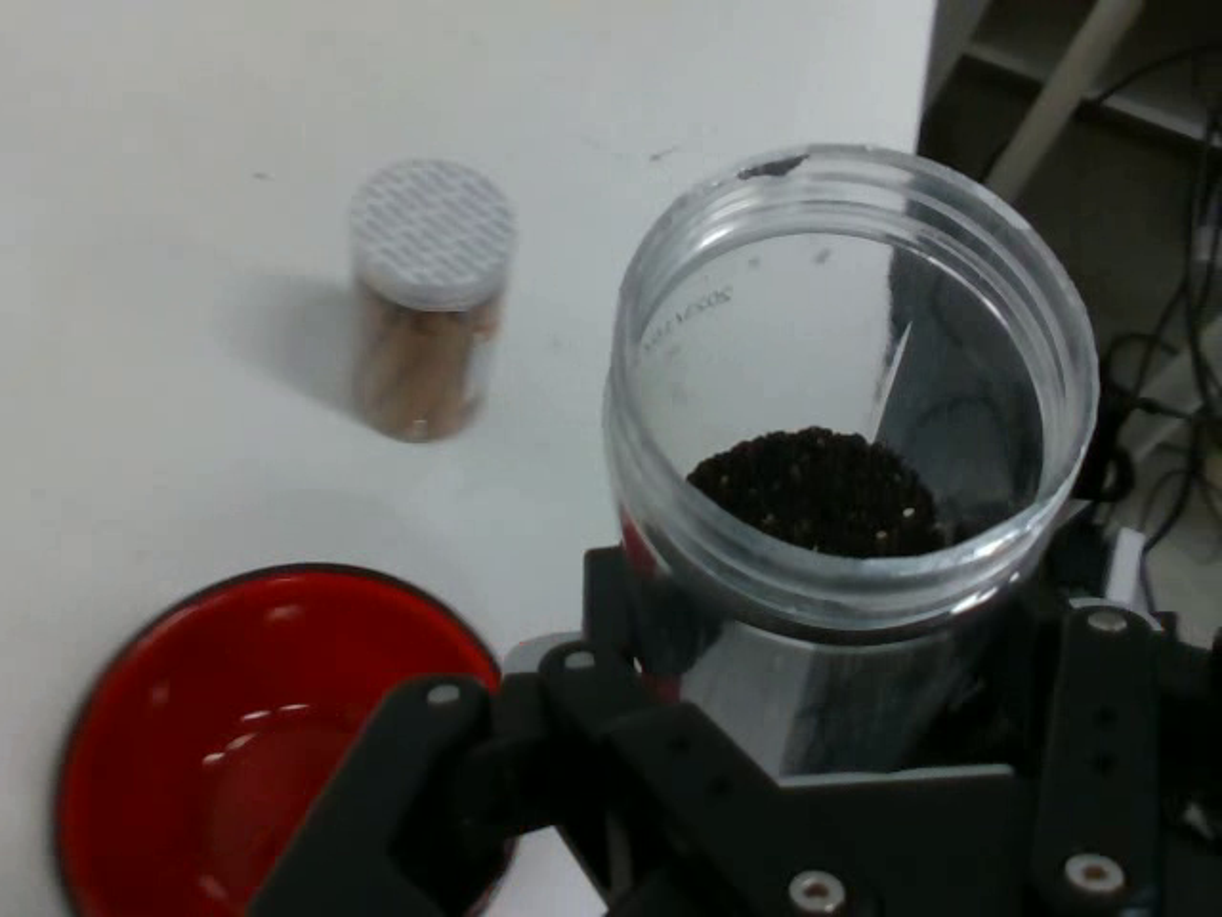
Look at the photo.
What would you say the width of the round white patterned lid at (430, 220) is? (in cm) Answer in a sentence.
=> From the image, the width of the round white patterned lid at (430, 220) is estimated at 6.1 cm.
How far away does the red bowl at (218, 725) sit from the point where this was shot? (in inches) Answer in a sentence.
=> The distance between the lens and the red bowl at (218, 725) is 17.0 in.
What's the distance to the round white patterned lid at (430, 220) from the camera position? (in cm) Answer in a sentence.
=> The estimated depth of the round white patterned lid at (430, 220) from the camera is 44.2 cm.
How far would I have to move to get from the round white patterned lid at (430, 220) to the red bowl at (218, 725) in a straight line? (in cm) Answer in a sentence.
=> A straight line from the round white patterned lid at (430, 220) to the red bowl at (218, 725) would be 20.5 cm long.
